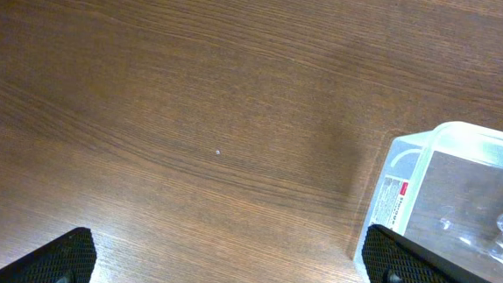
| lateral correction for the container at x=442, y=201 (cm; count left as positive) | -24.3 |
| camera-to-container distance (cm) | 32.5 |
